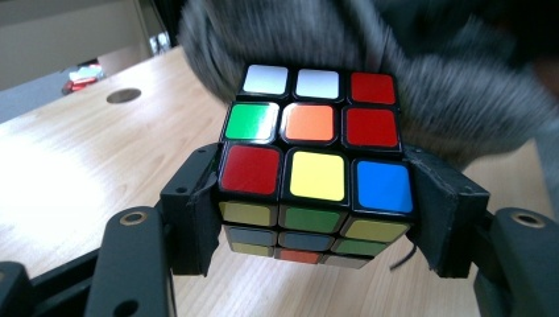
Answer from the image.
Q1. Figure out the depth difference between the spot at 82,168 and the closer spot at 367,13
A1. Approx. 19.4 centimeters.

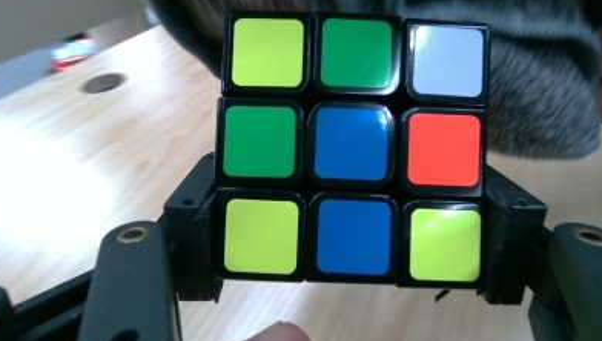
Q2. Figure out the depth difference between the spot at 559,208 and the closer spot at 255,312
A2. Approx. 4.3 centimeters.

